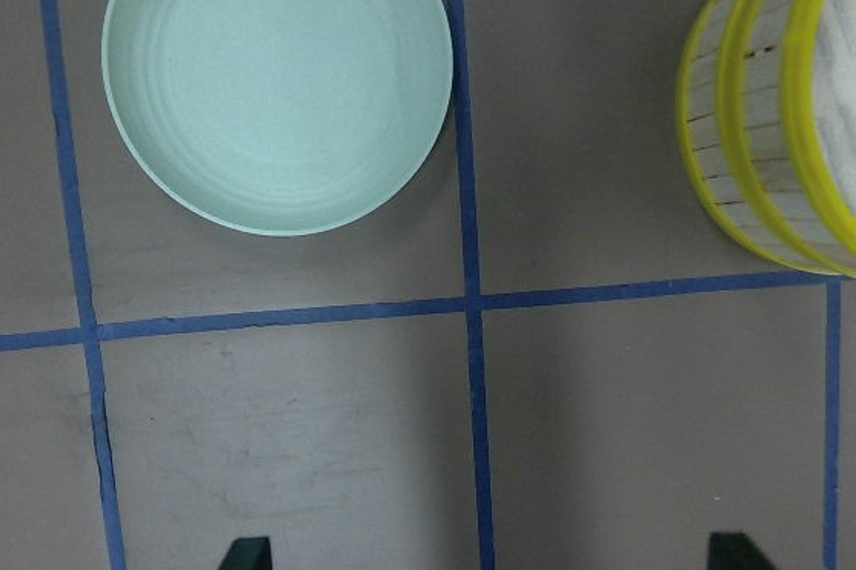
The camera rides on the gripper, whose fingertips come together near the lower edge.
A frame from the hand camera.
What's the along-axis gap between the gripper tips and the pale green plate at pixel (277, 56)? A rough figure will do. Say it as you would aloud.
Twenty-nine centimetres.
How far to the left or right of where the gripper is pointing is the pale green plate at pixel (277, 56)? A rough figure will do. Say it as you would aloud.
Left ten centimetres.
